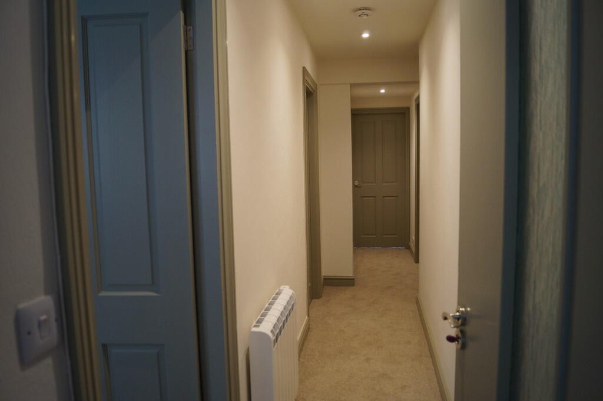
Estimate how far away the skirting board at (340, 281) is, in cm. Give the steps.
Endpoints: (322, 281), (355, 281)
Actual size ≈ 33.9 cm
Size in the image = 355 - 322 = 33 px
Focal length ≈ 450 px
Distance = focal length · actual size / size in the image = 450 · 33.9 / 33 = 462.3 cm
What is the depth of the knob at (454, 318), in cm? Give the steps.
Endpoints: (441, 316), (466, 316)
Actual size ≈ 6.4 cm
Size in the image = 466 - 441 = 25 px
Distance = focal length · actual size / size in the image = 450 · 6.4 / 25 = 115.2 cm
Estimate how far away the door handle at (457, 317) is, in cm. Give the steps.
Endpoints: (441, 317), (467, 317)
Actual size ≈ 6.4 cm
Size in the image = 467 - 441 = 26 px
Distance = focal length · actual size / size in the image = 450 · 6.4 / 26 = 110.8 cm
